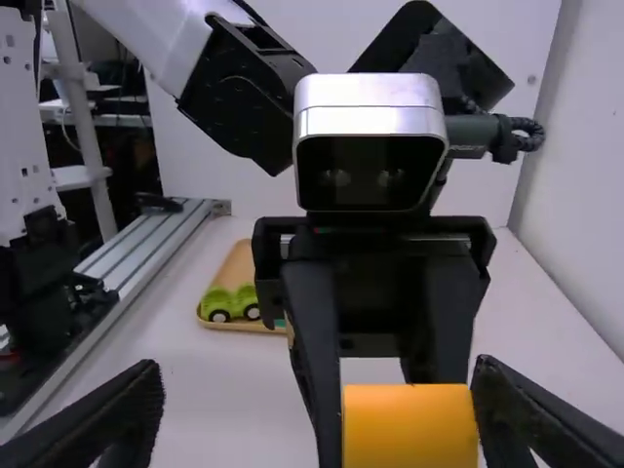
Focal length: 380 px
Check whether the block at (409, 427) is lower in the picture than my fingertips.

Yes

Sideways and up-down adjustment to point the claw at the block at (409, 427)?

Right by 0.8 in, then down by 0.1 in

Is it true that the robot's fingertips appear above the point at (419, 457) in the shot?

Yes

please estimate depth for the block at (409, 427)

3.3 in

